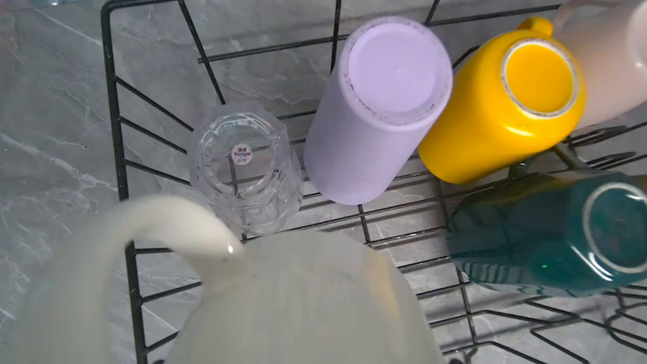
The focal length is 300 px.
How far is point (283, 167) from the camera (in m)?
0.188
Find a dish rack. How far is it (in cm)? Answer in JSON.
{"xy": [554, 316], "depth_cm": 29.6}
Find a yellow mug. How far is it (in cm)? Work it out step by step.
Location: (516, 105)
Opposite edges: (469, 58), (525, 157)
Apparent size = √((525 - 469)² + (157 - 58)²) = 114 px
Actual size ≈ 7.3 cm
Distance = focal length × actual size / apparent size = 300 × 7.3 / 114 = 19.2 cm
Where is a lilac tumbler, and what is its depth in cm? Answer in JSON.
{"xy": [388, 88], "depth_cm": 15.1}
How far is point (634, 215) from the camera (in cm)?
16.6
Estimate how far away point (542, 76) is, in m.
0.191
